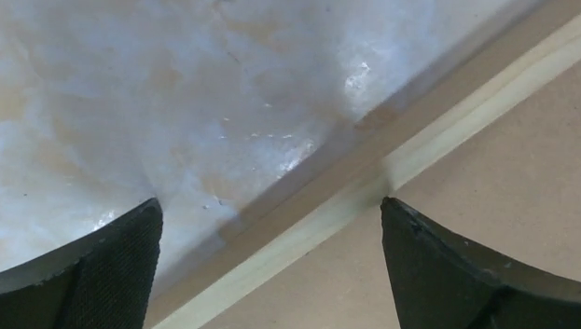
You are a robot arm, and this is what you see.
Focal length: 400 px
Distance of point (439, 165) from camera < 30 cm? yes
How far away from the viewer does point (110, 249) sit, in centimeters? 9.8
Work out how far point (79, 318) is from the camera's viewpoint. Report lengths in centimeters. 8.2
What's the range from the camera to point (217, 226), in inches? 6.3
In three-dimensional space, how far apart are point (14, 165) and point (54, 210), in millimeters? 22
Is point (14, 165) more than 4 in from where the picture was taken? yes
